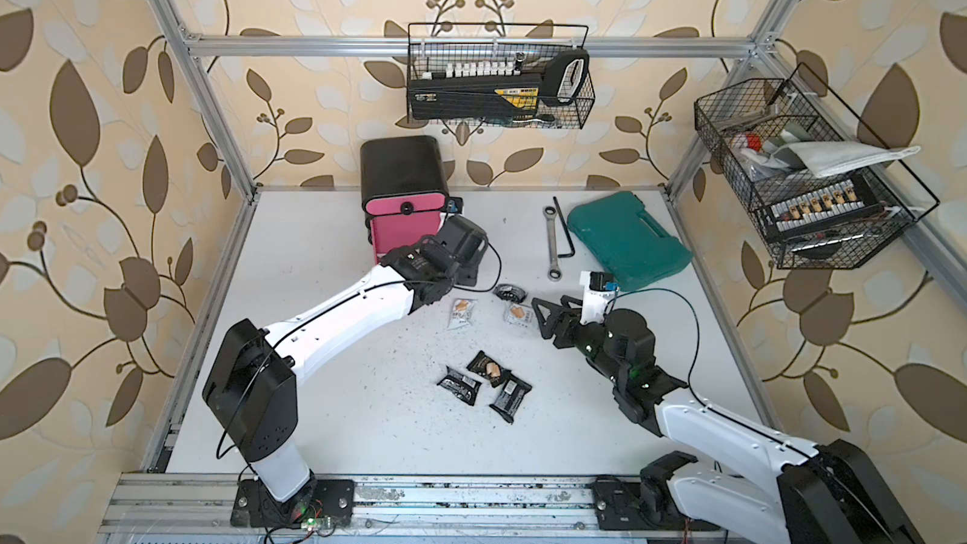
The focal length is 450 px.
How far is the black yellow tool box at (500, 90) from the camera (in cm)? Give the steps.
Opposite edges: (497, 61), (504, 119)
Actual size ≈ 10.9 cm
Size in the image = √((504 − 497)² + (119 − 61)²) = 58 px
Depth = focal length × actual size / size in the image = 450 × 10.9 / 58 = 84.6 cm
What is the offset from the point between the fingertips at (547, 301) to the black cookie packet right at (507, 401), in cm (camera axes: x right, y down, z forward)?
-7.5, 19.2, 0.0
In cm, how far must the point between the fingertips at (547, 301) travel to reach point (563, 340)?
11.0
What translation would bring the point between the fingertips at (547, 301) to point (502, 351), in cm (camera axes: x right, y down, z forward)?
-7.2, 11.8, 8.2
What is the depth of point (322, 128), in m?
1.114
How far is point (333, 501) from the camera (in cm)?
75.3
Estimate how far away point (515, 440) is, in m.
0.832
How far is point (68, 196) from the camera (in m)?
0.669
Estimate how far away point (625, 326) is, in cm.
65.6
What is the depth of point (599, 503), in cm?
74.7
